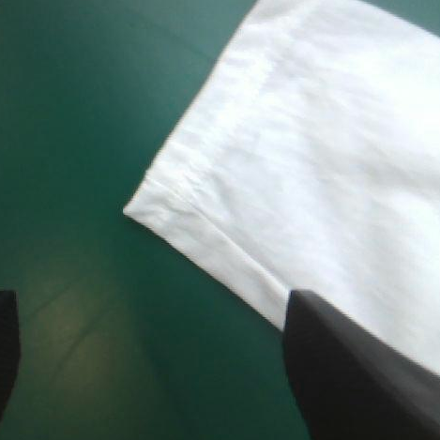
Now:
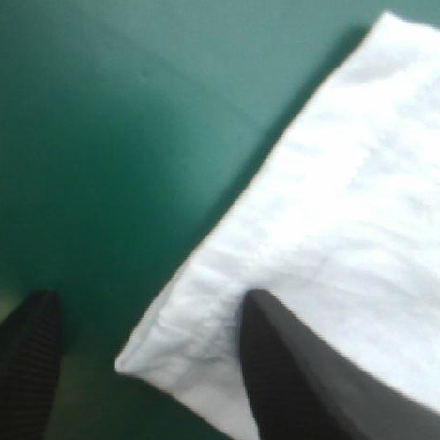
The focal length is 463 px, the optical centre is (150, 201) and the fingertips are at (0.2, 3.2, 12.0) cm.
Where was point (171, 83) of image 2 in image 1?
[150, 28]
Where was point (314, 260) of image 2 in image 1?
[250, 136]
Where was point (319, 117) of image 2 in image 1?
[242, 43]
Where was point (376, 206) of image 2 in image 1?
[286, 99]
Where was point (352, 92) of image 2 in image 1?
[262, 25]
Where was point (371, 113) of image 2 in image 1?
[275, 37]
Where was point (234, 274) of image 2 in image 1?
[196, 148]
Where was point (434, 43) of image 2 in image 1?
out of view
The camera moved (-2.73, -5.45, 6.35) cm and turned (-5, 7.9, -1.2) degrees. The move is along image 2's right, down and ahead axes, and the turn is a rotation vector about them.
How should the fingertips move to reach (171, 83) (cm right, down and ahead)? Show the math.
In image 1: (150, 28)
Lens distortion: small
With the camera's turn undone = (150, 28) rotated by (5, -7.9, 1.2) degrees = (89, -22)
Shift in y = -22 - 83 = -105 px
Pixels from centre = -22 - 201 = -223 px
Depth = (focal length * move down - pixels from centre * move ahead) / shift = (463 * (-5.45) - (-223) * 6.35) / (-105) = (-2523.35 - (-1416.05)) / (-105) = -1107.3 / (-105) = 10.5 cm
Right of the camera = (x - centre x) * depth / focal length = (171 - 150) * 10.5 / 463 = 0.5 cm
Down from the camera = (y - centre y) * depth / focal length = (83 - 201) * 10.5 / 463 = -2.7 cm
From the fingertips = (right, down, depth) - fingertips = (0.5, -2.7, 10.5) - (0.2, 3.2, 12.0) = (0.3, -5.9, -1.5) cm
Between the fingers? no
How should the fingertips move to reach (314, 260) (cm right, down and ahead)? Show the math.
In image 1: (250, 136)
Lens distortion: small
With the camera's turn undone = (250, 136) rotated by (5, -7.9, 1.2) degrees = (187, 97)
Shift in y = 97 - 260 = -163 px
Pixels from centre = 97 - 201 = -104 px
Depth = (focal length * move down - pixels from centre * move ahead) / shift = (463 * (-5.45) - (-104) * 6.35) / (-163) = (-2523.35 - (-660.4)) / (-163) = -1862.95 / (-163) = 11.4 cm
Right of the camera = (x - centre x) * depth / focal length = (314 - 150) * 11.4 / 463 = 4.0 cm
Down from the camera = (y - centre y) * depth / focal length = (260 - 201) * 11.4 / 463 = 1.5 cm
From the fingertips = (right, down, depth) - fingertips = (4.0, 1.5, 11.4) - (0.2, 3.2, 12.0) = (3.8, -1.7, -0.6) cm
Between the fingers? maybe
